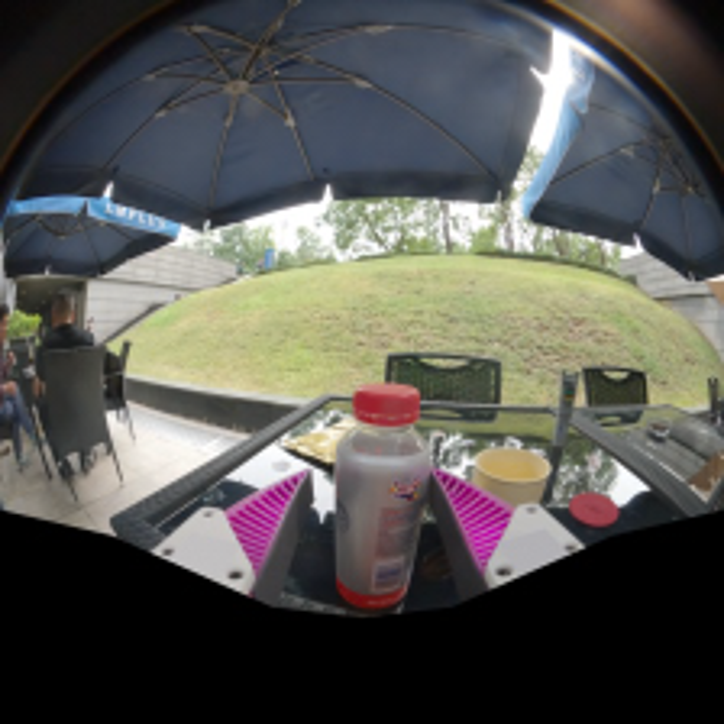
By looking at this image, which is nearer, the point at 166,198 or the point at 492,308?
the point at 166,198

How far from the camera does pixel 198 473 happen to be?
341mm

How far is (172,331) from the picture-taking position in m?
4.794

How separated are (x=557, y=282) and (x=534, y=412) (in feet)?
16.184

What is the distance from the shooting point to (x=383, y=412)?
15.1 centimetres

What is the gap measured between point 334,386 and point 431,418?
2.495 meters

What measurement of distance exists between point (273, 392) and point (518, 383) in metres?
2.823

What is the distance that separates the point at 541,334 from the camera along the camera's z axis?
3382 millimetres

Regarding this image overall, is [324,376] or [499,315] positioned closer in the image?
[324,376]

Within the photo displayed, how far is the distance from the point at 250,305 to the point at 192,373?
1793 millimetres

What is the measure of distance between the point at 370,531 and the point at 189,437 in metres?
2.576

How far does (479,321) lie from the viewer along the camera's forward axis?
12.245 feet

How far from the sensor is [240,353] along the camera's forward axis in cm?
384.2

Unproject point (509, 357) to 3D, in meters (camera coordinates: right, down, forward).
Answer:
(1.802, -0.053, 3.155)

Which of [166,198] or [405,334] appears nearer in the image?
[166,198]

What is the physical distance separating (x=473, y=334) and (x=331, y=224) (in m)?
3.579

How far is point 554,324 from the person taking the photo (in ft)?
11.420

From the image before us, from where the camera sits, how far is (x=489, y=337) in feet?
11.385

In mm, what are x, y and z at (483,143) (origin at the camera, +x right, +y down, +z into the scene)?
(736, -1328, 1202)

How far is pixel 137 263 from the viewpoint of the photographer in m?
4.767

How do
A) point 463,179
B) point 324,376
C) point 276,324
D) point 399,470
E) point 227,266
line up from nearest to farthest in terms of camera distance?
point 399,470, point 463,179, point 324,376, point 276,324, point 227,266

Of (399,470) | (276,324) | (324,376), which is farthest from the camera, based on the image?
(276,324)

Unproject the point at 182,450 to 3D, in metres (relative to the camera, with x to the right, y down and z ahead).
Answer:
(-1.425, 0.708, 1.823)
